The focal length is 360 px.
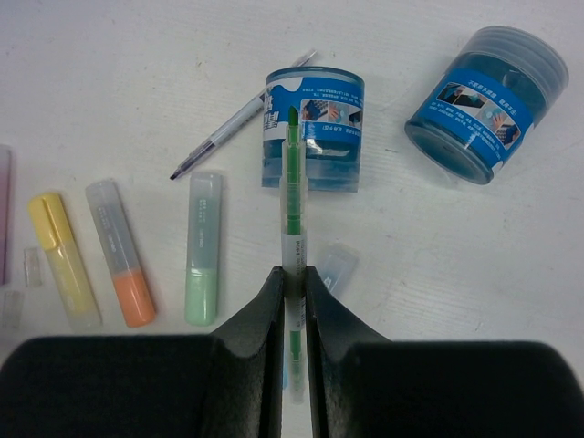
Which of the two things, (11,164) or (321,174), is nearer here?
(321,174)

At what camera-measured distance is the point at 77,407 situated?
3.0 centimetres

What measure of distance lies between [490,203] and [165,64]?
0.869 feet

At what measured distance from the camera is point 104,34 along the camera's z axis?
277 millimetres

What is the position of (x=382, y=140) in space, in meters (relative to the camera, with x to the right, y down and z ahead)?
(0.061, -0.062, 0.262)

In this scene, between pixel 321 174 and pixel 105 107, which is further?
pixel 105 107

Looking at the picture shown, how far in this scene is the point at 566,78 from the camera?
0.201 meters

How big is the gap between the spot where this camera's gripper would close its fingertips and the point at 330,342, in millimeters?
77

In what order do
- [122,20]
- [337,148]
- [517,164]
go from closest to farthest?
1. [337,148]
2. [517,164]
3. [122,20]

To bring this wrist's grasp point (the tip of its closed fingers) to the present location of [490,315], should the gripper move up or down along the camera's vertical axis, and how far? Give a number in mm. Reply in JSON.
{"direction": "down", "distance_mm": 50}

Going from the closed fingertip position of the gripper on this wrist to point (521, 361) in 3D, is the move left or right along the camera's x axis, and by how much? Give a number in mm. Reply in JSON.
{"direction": "right", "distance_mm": 21}

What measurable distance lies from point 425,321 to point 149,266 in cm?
22.2

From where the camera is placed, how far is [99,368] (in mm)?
32

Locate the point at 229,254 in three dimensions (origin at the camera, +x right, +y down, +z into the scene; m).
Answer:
(-0.055, 0.023, 0.283)

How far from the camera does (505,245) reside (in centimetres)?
26.0

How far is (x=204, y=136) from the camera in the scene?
0.905 ft

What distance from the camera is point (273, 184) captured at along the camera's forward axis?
22.1cm

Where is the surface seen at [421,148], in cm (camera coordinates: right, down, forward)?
(8.5, -5.3, 25.1)

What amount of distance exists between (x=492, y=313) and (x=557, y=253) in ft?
0.208

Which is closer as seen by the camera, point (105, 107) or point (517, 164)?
point (517, 164)

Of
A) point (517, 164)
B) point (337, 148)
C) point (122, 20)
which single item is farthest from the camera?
point (122, 20)

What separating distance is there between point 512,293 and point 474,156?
12.3 cm

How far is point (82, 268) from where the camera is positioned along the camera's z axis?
290 millimetres

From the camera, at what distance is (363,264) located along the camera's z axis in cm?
27.2

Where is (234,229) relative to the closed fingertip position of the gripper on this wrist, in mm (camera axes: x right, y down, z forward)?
(-49, -14, 131)

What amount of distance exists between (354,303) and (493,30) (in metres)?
0.198

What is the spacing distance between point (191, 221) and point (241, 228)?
38 mm
